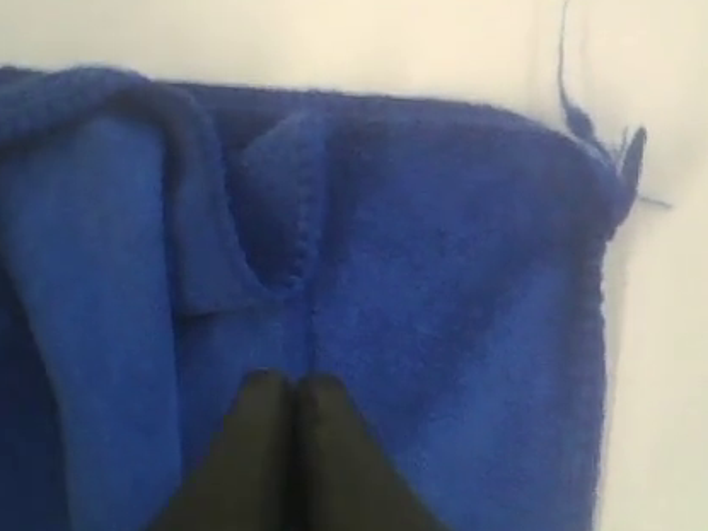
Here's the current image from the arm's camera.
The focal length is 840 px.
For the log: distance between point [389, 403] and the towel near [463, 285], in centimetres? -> Around 3.4 centimeters
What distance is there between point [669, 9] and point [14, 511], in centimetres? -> Around 20.6 centimeters
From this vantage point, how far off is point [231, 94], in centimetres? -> Around 22.1 centimeters
